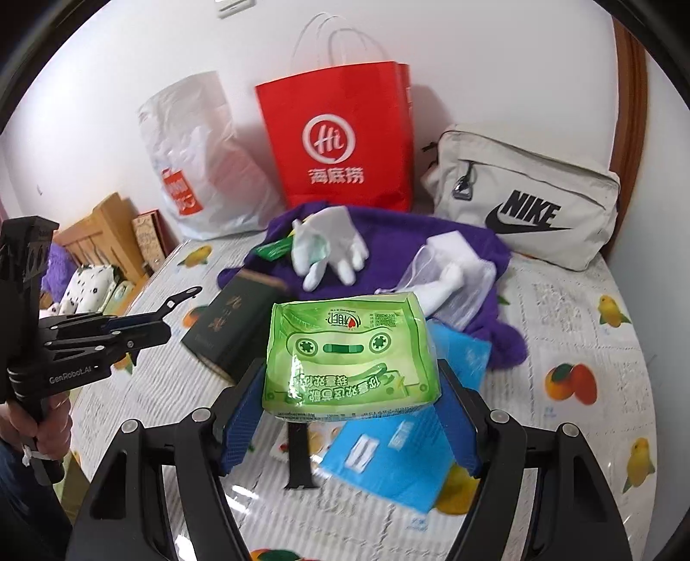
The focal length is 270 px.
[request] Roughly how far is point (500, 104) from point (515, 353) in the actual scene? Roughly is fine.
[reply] 44 centimetres
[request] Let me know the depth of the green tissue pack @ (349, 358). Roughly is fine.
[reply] 11 centimetres
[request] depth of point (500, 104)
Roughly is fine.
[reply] 34 centimetres
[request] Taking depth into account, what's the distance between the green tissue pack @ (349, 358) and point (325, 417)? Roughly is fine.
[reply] 3 centimetres
